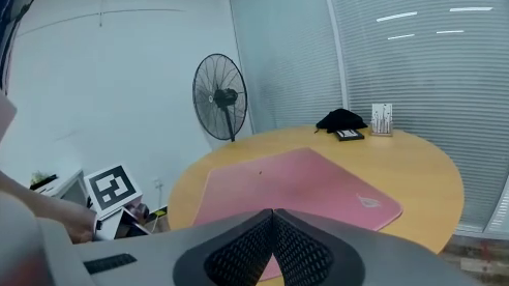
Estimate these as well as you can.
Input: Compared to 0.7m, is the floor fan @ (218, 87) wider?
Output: no
